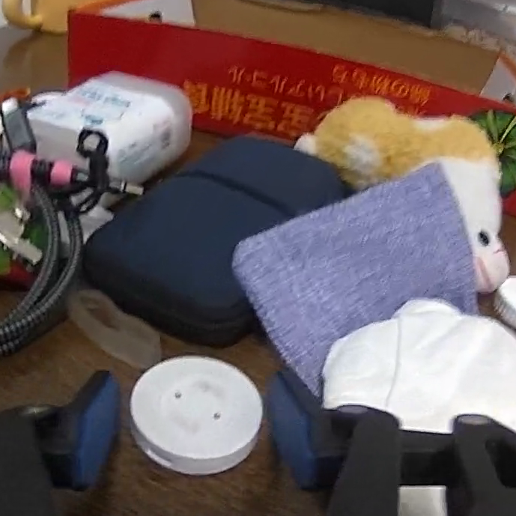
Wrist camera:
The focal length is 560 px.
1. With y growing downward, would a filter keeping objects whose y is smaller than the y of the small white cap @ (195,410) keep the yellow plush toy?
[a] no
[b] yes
[b]
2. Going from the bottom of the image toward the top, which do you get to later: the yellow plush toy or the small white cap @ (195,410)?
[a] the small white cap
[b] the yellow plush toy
[b]
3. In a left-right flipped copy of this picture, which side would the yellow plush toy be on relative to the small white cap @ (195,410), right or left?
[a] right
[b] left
[b]
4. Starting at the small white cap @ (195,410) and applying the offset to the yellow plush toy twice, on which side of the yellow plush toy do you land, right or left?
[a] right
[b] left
[a]
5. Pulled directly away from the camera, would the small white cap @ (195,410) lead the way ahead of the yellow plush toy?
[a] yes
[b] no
[b]
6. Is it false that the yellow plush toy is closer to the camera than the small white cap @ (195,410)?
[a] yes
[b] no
[a]
